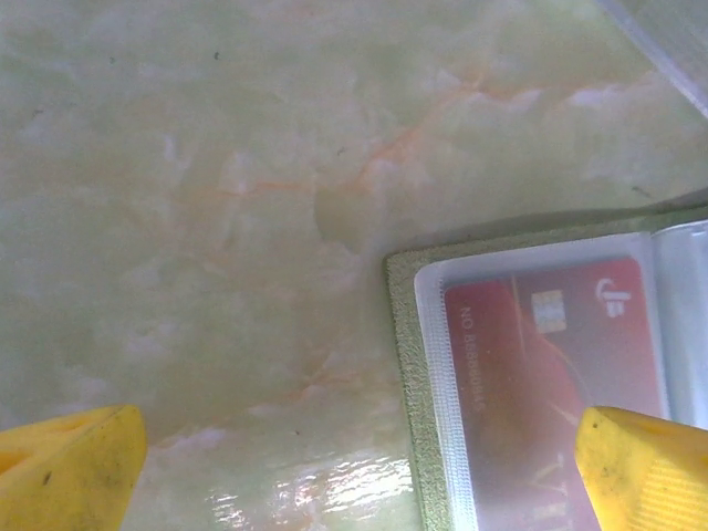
Seen from the camera, the red card at <553, 366> lies at a depth of 115mm.
In this image, the depth of point <9, 211> is roughly 118mm.
From the viewpoint of this photo, point <34, 462> is 65mm away.
The red card at <553, 366> lies at a distance from point <397, 439> of about 48mm.
The depth at point <410, 295> is 125mm.
The straight-line distance between point <357, 435> and point <34, 462> is 79mm.
Point <155, 91> appears at a camera distance of 120mm.
